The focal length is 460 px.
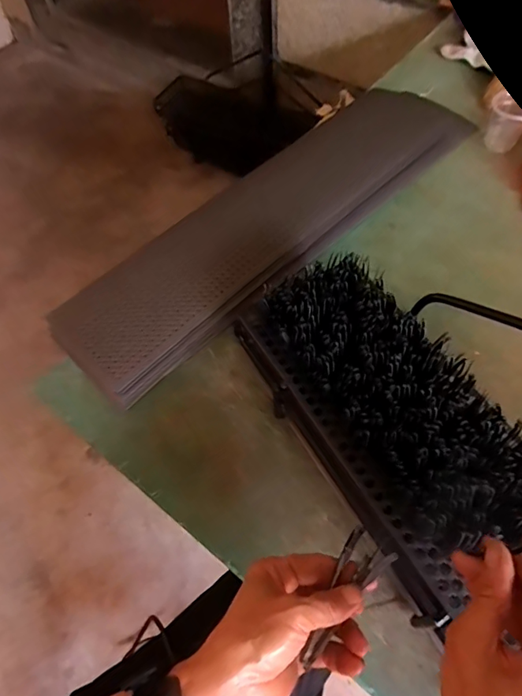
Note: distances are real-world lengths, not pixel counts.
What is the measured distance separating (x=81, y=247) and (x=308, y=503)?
138.2 centimetres

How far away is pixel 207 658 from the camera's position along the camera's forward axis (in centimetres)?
27.0

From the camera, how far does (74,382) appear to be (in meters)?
0.494

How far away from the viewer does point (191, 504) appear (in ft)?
1.406

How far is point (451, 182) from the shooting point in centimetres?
65.6

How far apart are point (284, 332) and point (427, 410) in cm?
13.5

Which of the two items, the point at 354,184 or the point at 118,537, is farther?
the point at 118,537

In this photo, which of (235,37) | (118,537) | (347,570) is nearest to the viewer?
(347,570)

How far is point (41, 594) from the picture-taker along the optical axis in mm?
904

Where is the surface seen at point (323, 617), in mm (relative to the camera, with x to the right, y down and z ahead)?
(40, 172, 292)

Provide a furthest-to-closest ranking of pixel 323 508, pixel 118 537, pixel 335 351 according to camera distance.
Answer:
1. pixel 118 537
2. pixel 323 508
3. pixel 335 351

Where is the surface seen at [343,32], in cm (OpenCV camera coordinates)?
(21.0, -80.7, 117.1)

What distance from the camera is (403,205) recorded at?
2.068 ft

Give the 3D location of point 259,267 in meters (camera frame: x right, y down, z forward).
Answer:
(-0.002, -0.095, 0.540)

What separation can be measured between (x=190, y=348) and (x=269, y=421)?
121 millimetres

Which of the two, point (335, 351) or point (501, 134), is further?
point (501, 134)

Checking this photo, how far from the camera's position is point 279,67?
4.484 feet

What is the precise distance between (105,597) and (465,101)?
1.120 meters

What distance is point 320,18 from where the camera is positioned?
3.941ft

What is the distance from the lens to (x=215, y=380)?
1.651 feet

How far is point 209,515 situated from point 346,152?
0.516 metres

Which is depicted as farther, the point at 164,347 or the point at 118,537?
the point at 118,537

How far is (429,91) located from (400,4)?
0.421m
